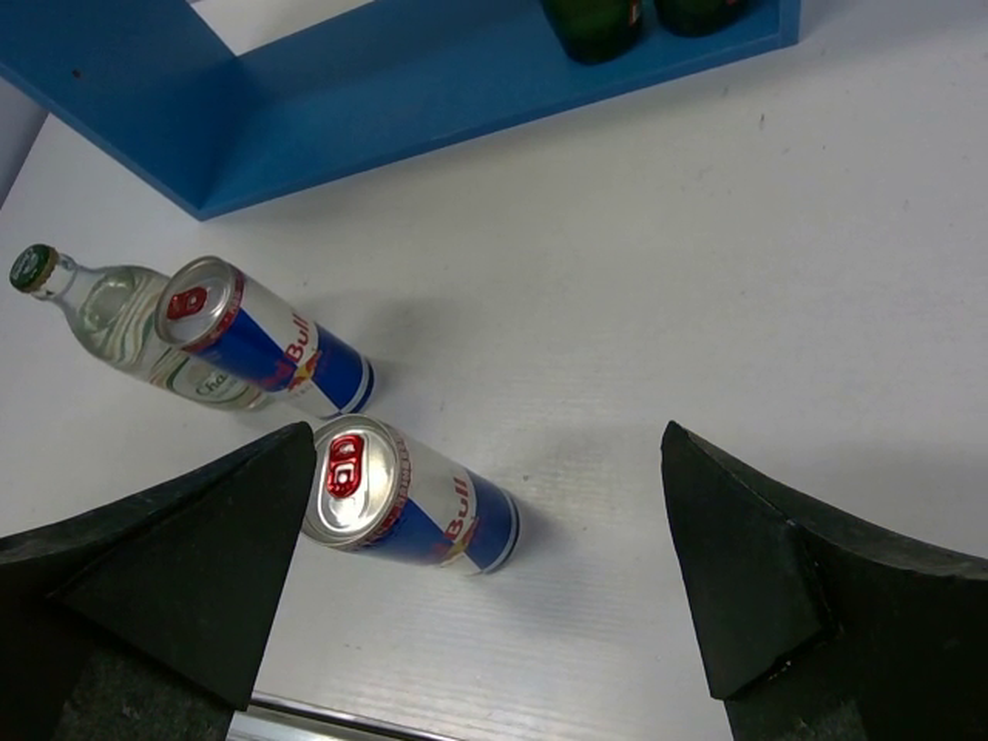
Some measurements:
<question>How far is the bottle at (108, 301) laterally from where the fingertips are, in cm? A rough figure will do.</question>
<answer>Left 22 centimetres.</answer>
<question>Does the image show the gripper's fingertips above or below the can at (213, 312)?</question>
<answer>Below.</answer>
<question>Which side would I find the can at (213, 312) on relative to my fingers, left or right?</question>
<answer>Left.</answer>
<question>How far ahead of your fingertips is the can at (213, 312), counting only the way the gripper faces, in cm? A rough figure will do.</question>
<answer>13 centimetres.</answer>
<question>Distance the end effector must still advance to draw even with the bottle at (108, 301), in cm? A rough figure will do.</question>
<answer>16 centimetres.</answer>
